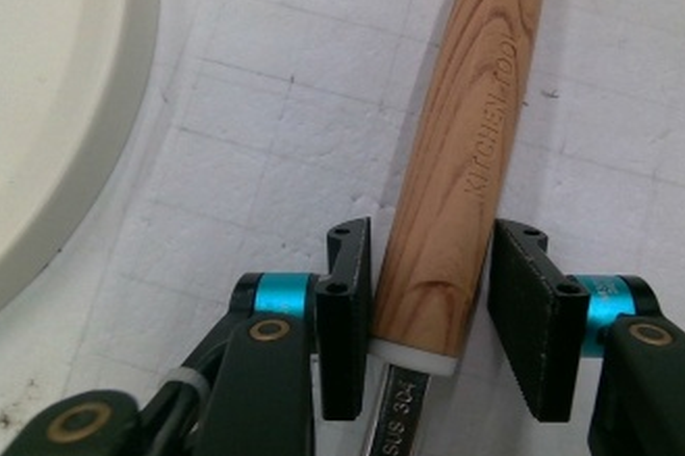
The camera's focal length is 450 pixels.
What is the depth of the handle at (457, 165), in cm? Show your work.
True span ≈ 1.9 cm
Endpoints: (413, 155), (502, 177)
Apparent span = √((502 − 413)² + (177 − 155)²) = 92 px
Distance = focal length × true span ÷ apparent span = 450 × 1.9 ÷ 92 = 9.3 cm
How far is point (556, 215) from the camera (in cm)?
11.1
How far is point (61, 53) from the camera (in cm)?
10.5
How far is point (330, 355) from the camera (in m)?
0.071
